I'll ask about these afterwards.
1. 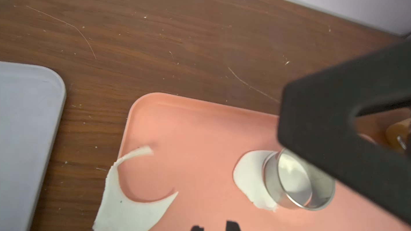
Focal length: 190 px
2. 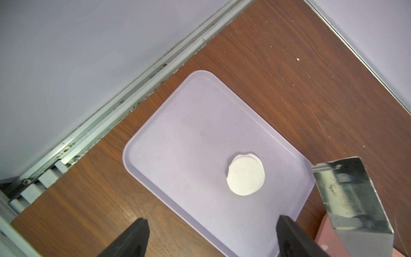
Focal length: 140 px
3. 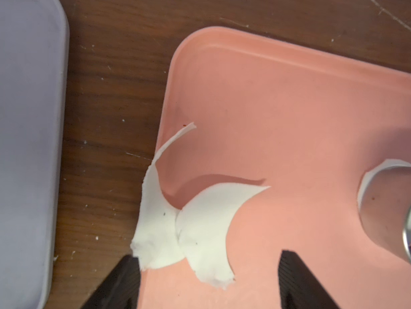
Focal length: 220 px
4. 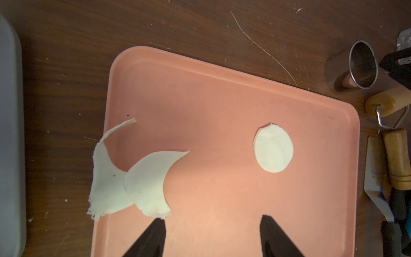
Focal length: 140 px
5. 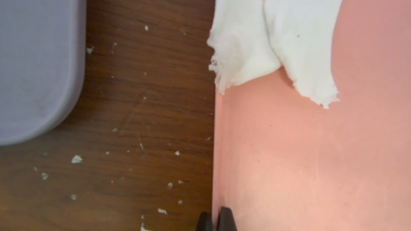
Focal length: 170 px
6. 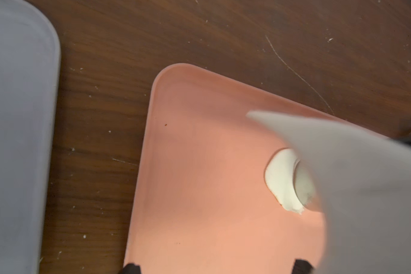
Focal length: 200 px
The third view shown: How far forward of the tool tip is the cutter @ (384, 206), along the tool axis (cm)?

approximately 5.9 centimetres

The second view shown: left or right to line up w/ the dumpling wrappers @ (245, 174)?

right

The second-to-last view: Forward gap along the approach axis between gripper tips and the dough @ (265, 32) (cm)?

approximately 3.3 centimetres

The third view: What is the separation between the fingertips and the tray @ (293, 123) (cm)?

approximately 12.3 centimetres

